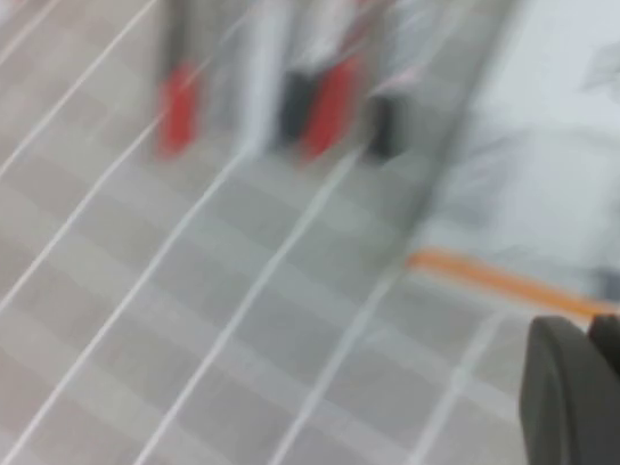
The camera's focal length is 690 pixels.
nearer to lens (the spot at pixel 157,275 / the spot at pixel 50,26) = The spot at pixel 157,275
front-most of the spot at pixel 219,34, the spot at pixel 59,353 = The spot at pixel 59,353
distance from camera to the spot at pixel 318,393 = 11 inches
